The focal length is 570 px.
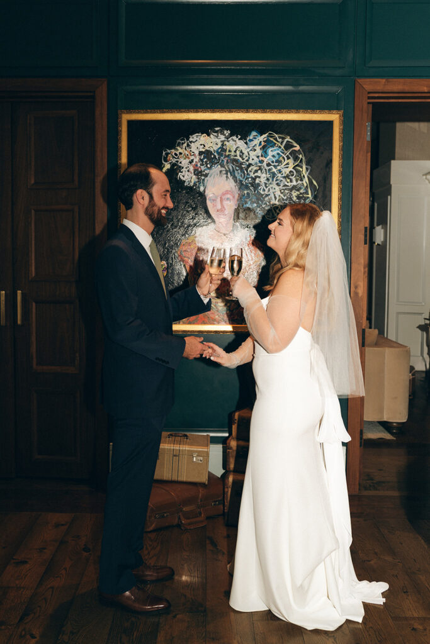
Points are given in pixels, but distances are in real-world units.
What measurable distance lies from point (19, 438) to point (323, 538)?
2442mm

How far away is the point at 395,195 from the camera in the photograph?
870 cm

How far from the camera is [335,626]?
2.23 m

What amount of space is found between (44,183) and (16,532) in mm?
2212

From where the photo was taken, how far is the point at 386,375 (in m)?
5.25

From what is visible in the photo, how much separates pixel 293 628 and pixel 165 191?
1.88m

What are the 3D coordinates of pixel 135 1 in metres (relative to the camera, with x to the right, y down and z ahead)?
(-0.49, -1.99, 3.51)

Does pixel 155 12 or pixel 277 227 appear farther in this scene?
pixel 155 12

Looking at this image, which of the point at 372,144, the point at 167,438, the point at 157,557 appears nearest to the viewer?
the point at 157,557

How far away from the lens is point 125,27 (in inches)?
139

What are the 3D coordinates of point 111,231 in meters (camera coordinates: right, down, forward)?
(-0.67, -0.59, 3.66)

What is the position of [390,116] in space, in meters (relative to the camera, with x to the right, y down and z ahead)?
(1.35, -1.58, 4.34)

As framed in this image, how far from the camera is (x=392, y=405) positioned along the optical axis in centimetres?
520

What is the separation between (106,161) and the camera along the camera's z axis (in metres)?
3.59

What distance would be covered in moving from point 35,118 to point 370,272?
25.8 feet

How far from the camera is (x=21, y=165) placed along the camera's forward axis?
3.81 metres

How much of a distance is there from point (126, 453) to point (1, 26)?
289 cm

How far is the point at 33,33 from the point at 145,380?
255cm

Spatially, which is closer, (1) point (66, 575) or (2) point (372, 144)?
(1) point (66, 575)

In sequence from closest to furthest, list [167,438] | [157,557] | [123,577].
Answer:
[123,577], [157,557], [167,438]

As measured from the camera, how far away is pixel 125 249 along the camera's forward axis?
2.29 meters

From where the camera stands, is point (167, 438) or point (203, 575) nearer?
point (203, 575)

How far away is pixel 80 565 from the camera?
8.93 ft
